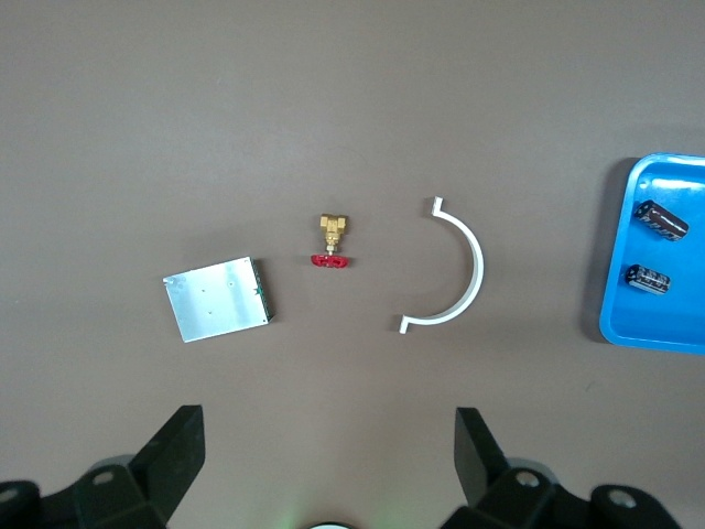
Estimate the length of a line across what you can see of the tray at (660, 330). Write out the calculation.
Real span ≈ 26.4 cm
Edges: (651, 154), (651, 348)
Span in pixels = 348 - 154 = 194 px
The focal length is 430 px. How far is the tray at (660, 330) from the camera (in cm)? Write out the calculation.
Distance from the camera = focal length × real span / span in pixels = 430 × 26.4 / 194 = 58.5 cm
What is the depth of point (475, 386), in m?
0.644
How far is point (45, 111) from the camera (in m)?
0.603
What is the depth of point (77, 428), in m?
0.683
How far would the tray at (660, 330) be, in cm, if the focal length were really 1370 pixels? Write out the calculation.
Distance from the camera = focal length × real span / span in pixels = 1370 × 26.4 / 194 = 186.4 cm
